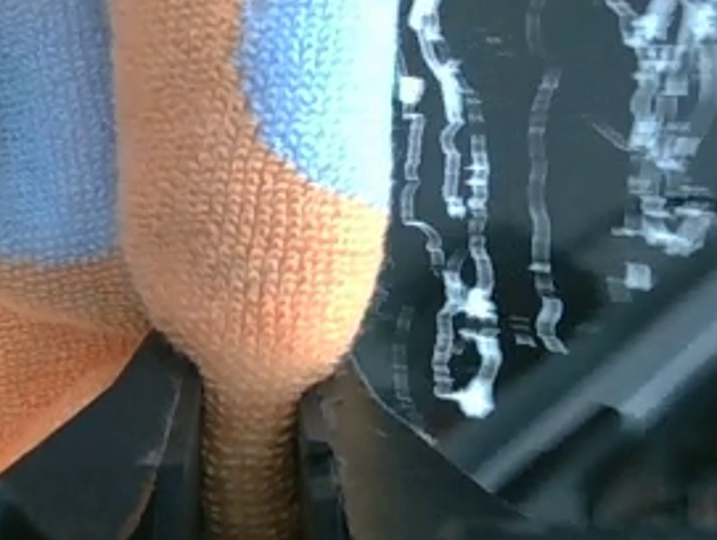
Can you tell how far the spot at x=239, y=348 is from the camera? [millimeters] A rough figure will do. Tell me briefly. Roughly 109 millimeters.
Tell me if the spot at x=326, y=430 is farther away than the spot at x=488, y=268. No
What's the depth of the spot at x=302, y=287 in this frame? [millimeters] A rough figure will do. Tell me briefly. It's 110 millimeters away.
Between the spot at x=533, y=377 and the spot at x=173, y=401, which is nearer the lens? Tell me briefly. Looks like the spot at x=173, y=401.
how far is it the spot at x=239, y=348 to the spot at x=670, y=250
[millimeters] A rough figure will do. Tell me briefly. roughly 286 millimeters
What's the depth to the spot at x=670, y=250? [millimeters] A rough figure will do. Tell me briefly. 368 millimeters, roughly.
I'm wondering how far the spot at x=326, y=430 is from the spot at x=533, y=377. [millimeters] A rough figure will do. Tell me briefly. About 233 millimeters.
